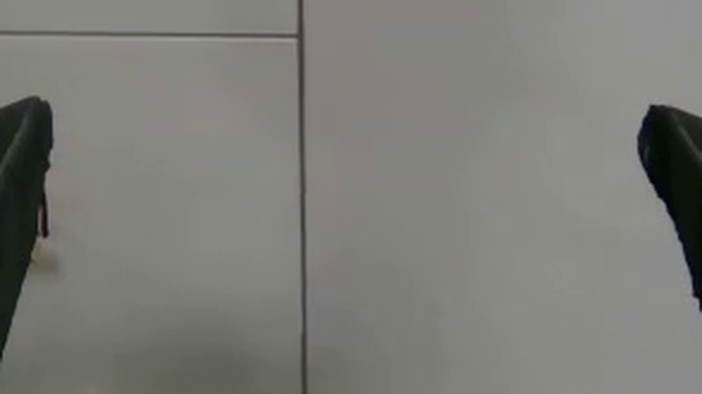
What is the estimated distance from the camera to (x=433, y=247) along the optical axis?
0.370 meters

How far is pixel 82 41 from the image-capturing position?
0.901 ft

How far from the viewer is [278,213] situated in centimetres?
35.0

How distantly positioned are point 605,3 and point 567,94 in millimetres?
42

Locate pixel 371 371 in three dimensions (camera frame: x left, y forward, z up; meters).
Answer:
(-0.011, 0.459, -0.101)

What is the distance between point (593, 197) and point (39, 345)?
1.008 feet

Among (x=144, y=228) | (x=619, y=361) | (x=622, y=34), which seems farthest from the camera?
(x=619, y=361)

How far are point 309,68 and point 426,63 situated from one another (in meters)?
0.043

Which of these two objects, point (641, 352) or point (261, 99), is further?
point (641, 352)

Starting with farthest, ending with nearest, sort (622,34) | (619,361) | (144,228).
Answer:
(619,361) > (144,228) > (622,34)

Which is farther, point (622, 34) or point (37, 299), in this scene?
point (37, 299)

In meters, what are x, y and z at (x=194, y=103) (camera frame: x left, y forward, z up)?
(0.062, 0.299, 0.037)

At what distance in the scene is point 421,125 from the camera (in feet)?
1.020

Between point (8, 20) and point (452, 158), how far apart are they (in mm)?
181

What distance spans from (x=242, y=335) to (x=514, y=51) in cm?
22.5

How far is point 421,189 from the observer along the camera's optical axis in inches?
13.36

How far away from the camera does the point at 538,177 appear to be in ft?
1.102

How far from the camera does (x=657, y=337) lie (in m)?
0.437

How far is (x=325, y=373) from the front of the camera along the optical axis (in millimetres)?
458

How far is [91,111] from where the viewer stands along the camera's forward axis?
0.984 feet

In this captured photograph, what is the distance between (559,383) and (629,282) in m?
0.102

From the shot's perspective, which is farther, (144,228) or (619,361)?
(619,361)

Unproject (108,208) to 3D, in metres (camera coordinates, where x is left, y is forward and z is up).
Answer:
(0.110, 0.345, -0.005)
